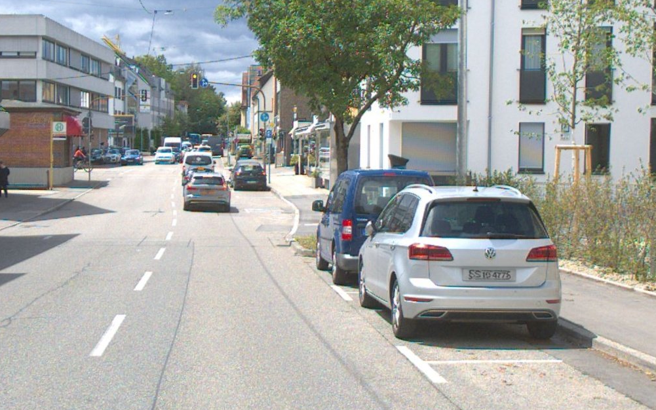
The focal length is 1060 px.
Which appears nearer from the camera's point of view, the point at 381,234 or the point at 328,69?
the point at 381,234

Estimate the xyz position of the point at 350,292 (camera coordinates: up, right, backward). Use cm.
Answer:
(-125, 33, -1587)

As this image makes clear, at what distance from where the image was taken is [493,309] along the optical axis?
35.9 ft

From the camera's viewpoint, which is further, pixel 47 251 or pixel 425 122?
pixel 425 122

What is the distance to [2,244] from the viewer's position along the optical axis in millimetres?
25158

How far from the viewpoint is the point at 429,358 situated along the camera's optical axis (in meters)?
10.2

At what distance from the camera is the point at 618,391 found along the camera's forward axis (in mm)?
8799

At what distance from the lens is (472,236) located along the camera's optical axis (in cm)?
1151

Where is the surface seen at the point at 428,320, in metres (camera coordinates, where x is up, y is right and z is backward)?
(-1.18, 1.07, -11.44)

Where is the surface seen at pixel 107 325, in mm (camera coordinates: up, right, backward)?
(-1287, -2466, -11721)

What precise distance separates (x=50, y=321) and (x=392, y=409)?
17.7 feet

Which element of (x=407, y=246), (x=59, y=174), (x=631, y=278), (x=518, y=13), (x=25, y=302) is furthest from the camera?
(x=59, y=174)

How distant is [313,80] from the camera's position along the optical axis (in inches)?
892

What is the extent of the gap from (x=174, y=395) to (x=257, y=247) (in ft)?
55.8

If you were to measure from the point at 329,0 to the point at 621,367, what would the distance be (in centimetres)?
1364

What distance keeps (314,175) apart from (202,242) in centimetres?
3193

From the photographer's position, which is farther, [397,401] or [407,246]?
[407,246]

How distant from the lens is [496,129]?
35414 millimetres

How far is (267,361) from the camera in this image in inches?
383

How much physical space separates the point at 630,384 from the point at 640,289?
20.1 feet

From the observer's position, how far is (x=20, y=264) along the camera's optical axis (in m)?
19.4

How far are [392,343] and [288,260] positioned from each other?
10.3 m

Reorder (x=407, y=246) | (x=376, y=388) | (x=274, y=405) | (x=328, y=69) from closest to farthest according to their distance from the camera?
1. (x=274, y=405)
2. (x=376, y=388)
3. (x=407, y=246)
4. (x=328, y=69)
